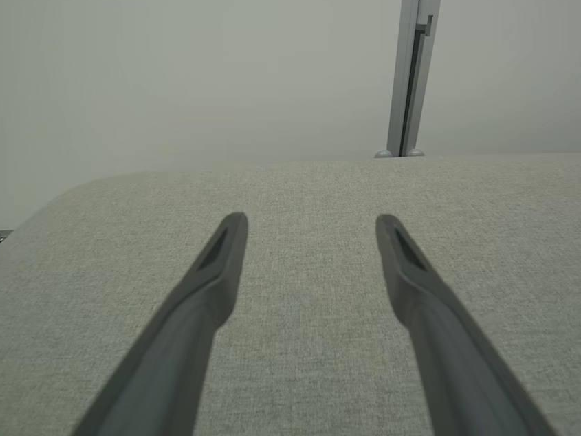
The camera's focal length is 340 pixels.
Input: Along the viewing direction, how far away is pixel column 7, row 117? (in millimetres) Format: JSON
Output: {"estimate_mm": 727}
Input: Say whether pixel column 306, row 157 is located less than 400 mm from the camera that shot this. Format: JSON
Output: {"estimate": false}
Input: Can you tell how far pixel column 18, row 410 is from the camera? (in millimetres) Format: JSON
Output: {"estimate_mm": 204}
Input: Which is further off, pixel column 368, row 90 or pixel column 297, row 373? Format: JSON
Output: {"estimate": "pixel column 368, row 90"}
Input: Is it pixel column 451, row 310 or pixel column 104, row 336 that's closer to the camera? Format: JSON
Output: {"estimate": "pixel column 451, row 310"}
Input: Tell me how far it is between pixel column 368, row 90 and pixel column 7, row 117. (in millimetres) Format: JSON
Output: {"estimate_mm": 757}
